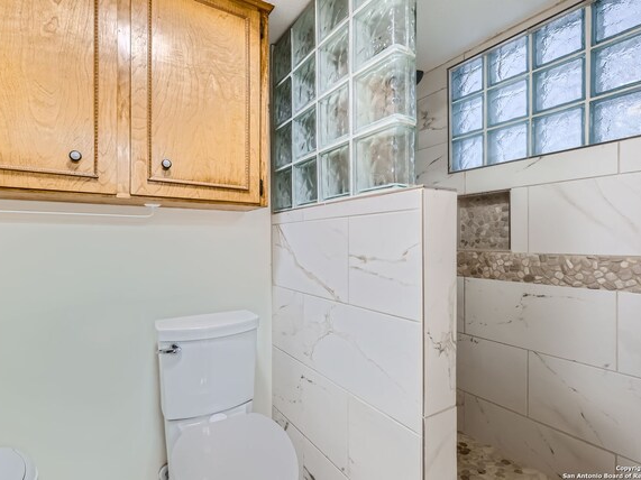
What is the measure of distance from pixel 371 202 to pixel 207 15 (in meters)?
0.85

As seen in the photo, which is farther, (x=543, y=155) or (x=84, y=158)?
(x=543, y=155)

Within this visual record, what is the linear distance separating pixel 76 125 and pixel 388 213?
3.02ft

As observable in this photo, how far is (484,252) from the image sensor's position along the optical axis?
1.66 m

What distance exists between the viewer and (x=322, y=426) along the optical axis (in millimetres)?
1181

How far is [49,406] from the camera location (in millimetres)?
1089

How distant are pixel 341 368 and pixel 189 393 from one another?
56 cm

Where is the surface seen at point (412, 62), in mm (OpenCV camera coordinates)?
(257, -500, 915)

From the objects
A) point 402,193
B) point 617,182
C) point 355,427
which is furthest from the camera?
point 617,182

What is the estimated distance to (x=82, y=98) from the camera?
0.89 meters

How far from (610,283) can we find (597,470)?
2.35 feet

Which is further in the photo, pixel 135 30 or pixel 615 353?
pixel 615 353

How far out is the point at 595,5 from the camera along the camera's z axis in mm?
1302

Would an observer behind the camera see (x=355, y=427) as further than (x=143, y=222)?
No

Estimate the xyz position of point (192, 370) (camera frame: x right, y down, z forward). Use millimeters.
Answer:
(-463, 471, 1139)

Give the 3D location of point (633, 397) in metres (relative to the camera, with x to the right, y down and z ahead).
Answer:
(1.11, 0.56, 1.19)

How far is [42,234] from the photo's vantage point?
1.07 meters

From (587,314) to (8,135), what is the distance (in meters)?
2.00

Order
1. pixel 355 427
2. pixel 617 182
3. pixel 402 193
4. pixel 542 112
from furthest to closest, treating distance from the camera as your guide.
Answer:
1. pixel 542 112
2. pixel 617 182
3. pixel 355 427
4. pixel 402 193

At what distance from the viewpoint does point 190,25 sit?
3.45 feet

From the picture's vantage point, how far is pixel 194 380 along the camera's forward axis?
45.0 inches

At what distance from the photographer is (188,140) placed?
105 cm

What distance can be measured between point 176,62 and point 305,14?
55cm
